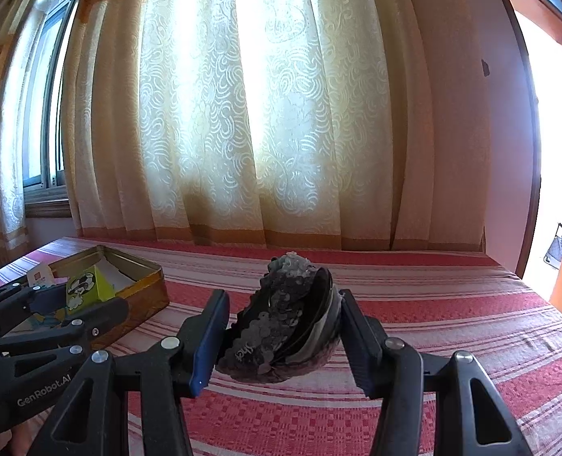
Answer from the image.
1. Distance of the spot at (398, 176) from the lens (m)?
0.430
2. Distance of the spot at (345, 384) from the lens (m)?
0.183
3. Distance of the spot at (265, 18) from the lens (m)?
0.359
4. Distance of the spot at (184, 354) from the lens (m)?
0.071
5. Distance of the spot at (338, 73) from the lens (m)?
0.411
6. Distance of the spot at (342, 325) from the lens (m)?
0.097
